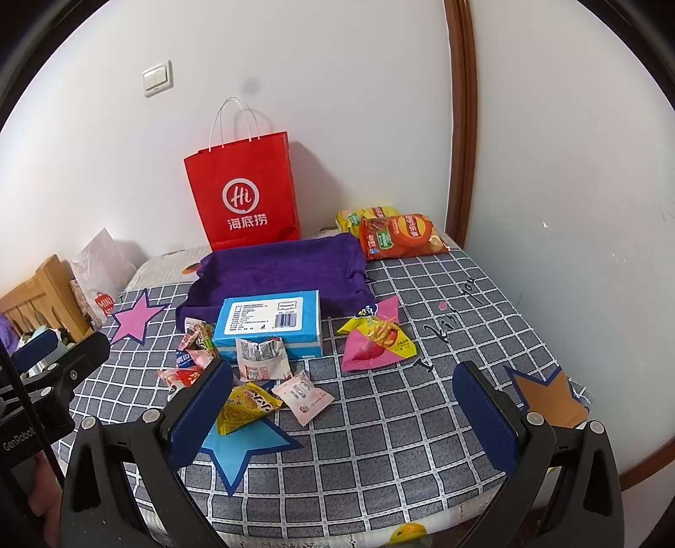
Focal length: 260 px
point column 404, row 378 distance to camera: 13 inches
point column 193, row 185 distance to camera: 19 inches
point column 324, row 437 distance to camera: 11 inches
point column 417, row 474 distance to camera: 9 inches
